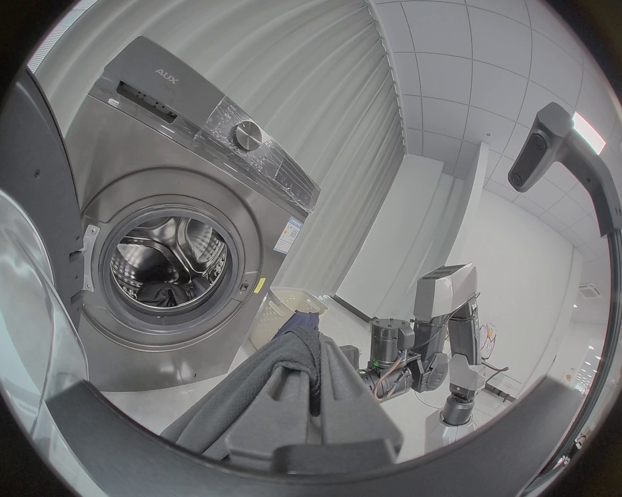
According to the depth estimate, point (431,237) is 2.26 m from the camera.
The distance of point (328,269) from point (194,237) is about 1.67 m.
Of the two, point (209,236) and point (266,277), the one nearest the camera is point (266,277).
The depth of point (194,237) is 0.56 m.
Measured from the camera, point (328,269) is 2.07 m away.
